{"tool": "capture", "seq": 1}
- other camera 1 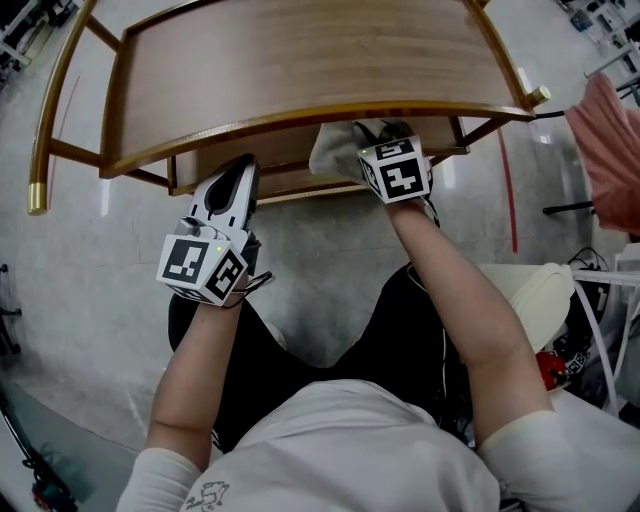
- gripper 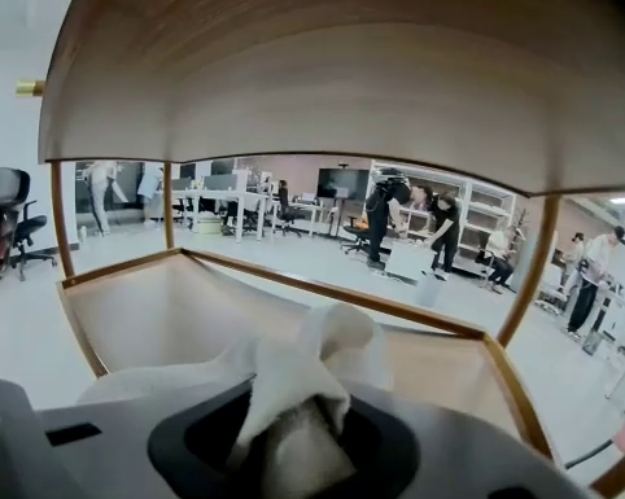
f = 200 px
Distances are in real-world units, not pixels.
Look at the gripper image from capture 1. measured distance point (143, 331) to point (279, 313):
0.18 metres
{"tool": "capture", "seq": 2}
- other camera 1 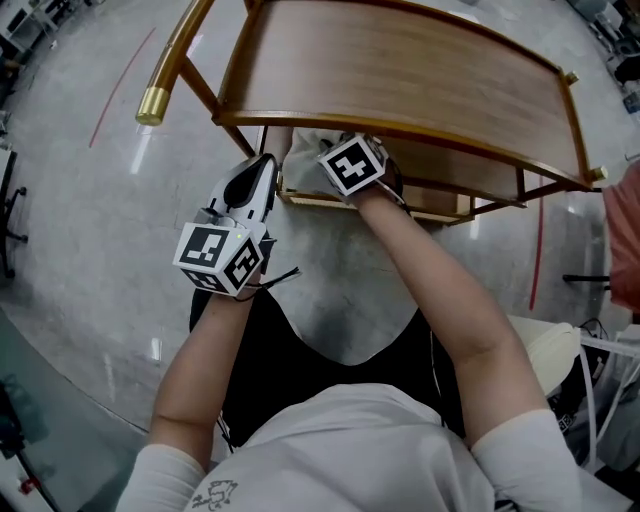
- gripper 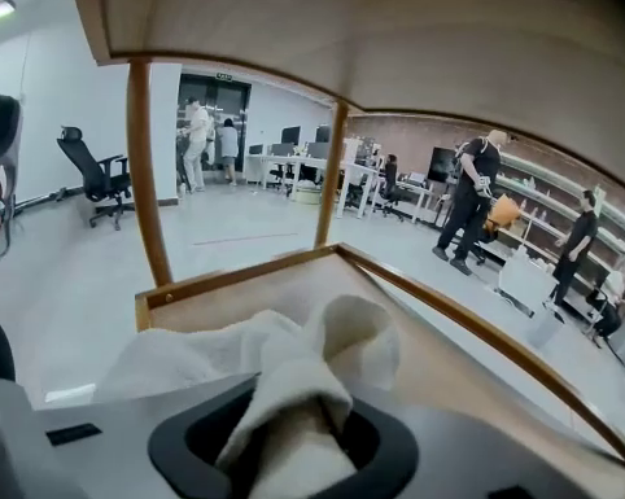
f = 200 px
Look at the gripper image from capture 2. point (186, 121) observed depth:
3.84 metres
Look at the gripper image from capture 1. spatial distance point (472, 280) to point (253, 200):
4.44 metres
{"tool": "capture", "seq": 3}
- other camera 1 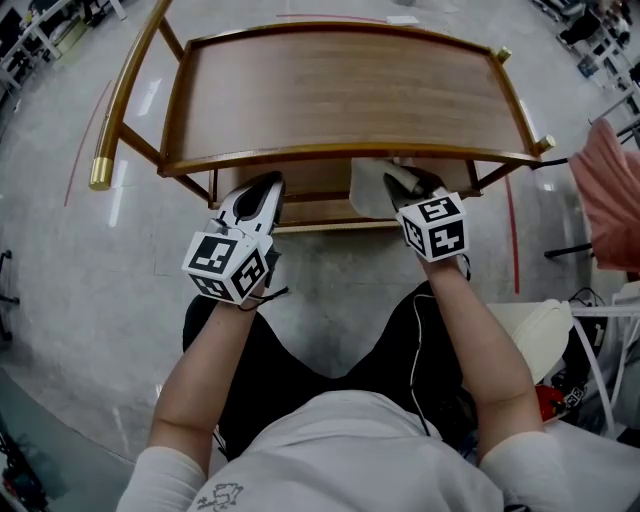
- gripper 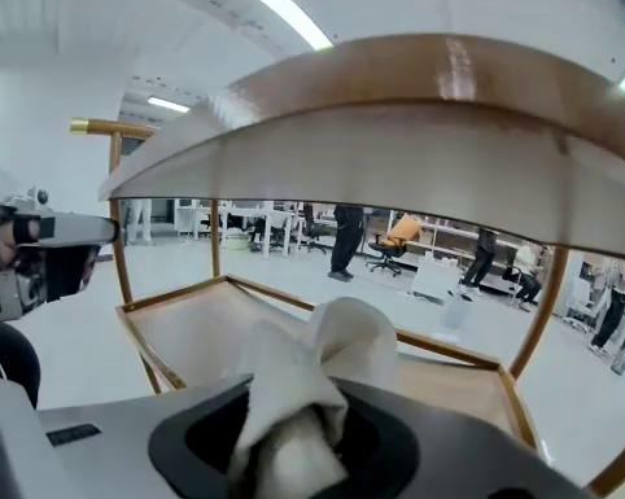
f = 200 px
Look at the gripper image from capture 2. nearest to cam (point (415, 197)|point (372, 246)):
Point (372, 246)
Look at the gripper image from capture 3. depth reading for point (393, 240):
3.24 metres
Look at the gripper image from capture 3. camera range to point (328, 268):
2.99 metres
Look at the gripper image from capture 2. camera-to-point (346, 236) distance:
2.17 metres
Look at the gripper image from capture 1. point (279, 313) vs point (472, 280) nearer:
Point (279, 313)
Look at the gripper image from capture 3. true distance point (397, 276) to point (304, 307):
3.08 metres
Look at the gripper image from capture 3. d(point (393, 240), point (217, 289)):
3.24 metres
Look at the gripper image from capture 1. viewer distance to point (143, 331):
0.17 metres
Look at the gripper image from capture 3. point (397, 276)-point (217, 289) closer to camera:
Point (217, 289)
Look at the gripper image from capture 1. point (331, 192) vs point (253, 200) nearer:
Point (253, 200)
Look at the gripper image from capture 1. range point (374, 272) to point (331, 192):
2.92 metres
